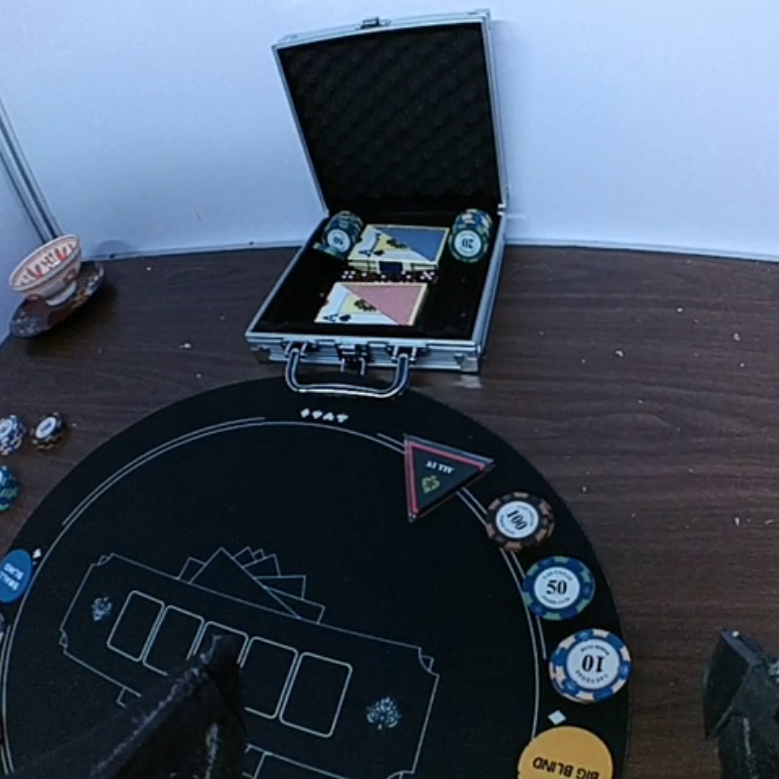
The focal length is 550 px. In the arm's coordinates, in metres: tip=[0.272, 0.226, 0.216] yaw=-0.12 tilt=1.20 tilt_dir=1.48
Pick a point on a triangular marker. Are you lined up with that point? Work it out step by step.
Triangular marker: at (438, 469)
Where the gripper would land if it went straight down: (516, 768)
Gap right in the image ≈ -0.043 m
Gap up in the image ≈ 0.194 m
Image right, in the arm's axes = (cos(yaw), sin(yaw)) = (cos(-0.12), sin(-0.12)) = (0.993, -0.120)
Image up, in the arm's axes = (-sin(yaw), cos(yaw)) = (0.120, 0.993)
Move = gap right × image right + gap up × image up = -0.043 × (0.993, -0.120) + 0.194 × (0.120, 0.993) = (-0.019, 0.198) m
Target = tip + move = (0.272, 0.226) + (-0.019, 0.198) = (0.253, 0.424) m
Length of the move = √((-0.019)² + 0.198²) = 0.199 m
Lined up (within 0.02 m)? 0.199 ≥ 0.02, so no
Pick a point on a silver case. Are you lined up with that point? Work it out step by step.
Silver case: at (273, 348)
Where the gripper would land if it went straight down: (516, 768)
Gap right in the image ≈ -0.191 m
Gap up in the image ≈ 0.321 m
Image right, in the arm's axes = (cos(yaw), sin(yaw)) = (cos(-0.12), sin(-0.12)) = (0.993, -0.120)
Image up, in the arm's axes = (-sin(yaw), cos(yaw)) = (0.120, 0.993)
Move = gap right × image right + gap up × image up = -0.191 × (0.993, -0.120) + 0.321 × (0.120, 0.993) = (-0.151, 0.342) m
Target = tip + move = (0.272, 0.226) + (-0.151, 0.342) = (0.121, 0.568) m
Length of the move = √((-0.151)² + 0.342²) = 0.374 m
Lined up (within 0.02 m)? 0.374 ≥ 0.02, so no
